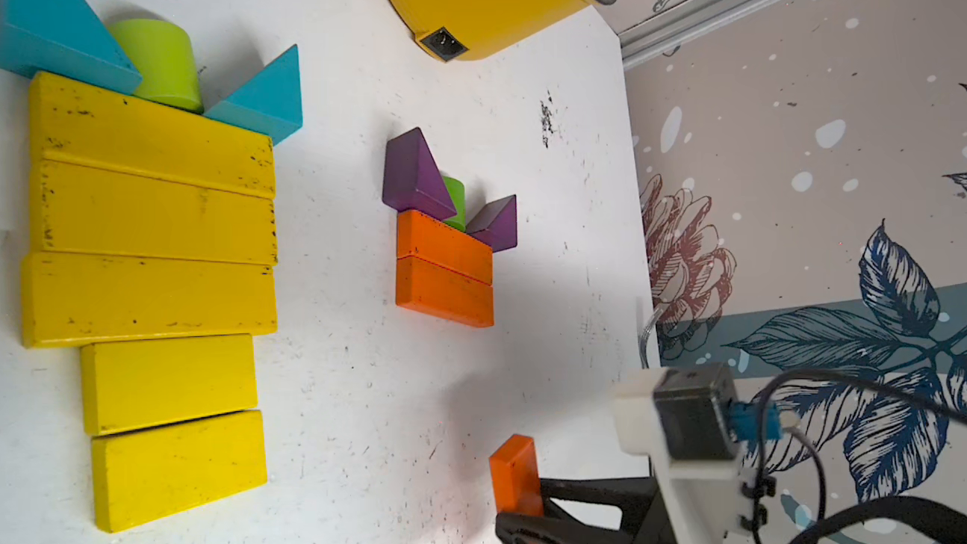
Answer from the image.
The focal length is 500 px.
The purple triangle at (415, 190) is roughly 0.04 m across.
The vector from the purple triangle at (415, 190) to the green cylinder at (157, 47) has a length of 0.14 m.
In the real scene, the green block at (455, 222) and the teal block at (47, 31) are separated by 0.23 m, point to point.
The distance from the camera to the teal block at (47, 31) comes out to 0.16 m.
